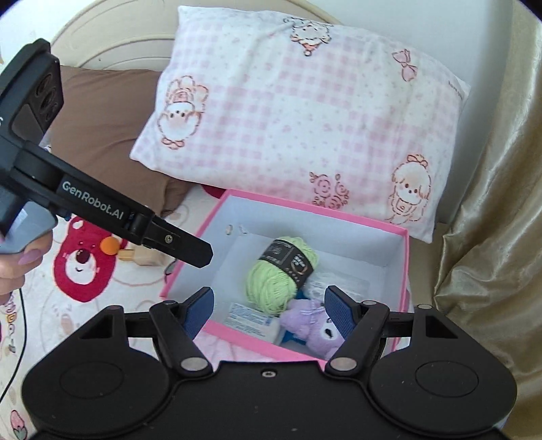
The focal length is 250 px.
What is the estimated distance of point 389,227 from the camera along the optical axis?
0.328m

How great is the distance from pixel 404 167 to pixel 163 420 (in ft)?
1.622

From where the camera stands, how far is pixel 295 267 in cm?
35.0

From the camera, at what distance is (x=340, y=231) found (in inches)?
14.78

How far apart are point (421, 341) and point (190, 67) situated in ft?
1.700

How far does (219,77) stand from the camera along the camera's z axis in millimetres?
396

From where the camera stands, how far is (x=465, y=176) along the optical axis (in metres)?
0.482

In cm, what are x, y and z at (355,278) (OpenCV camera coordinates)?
(14.4, 7.2, 39.7)

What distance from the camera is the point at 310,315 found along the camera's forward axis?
31.4 cm

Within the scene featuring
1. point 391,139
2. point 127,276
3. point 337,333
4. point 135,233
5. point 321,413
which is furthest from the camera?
point 127,276

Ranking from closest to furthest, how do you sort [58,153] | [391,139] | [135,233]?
[135,233], [391,139], [58,153]

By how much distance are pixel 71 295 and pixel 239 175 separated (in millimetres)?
446

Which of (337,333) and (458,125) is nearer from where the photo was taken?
(337,333)

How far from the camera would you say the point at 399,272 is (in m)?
0.305

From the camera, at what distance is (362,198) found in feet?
1.439

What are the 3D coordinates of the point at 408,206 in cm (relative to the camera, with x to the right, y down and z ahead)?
(26.9, -5.4, 43.0)

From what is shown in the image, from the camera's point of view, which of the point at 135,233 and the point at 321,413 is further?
the point at 135,233

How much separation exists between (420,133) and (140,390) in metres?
0.520

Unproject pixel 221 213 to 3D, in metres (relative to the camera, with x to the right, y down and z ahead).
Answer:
(-0.073, -0.034, 0.397)

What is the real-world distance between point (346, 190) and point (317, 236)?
0.109 m

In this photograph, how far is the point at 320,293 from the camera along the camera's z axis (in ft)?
1.155

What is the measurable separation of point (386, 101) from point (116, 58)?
730 millimetres

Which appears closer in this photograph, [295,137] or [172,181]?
[295,137]
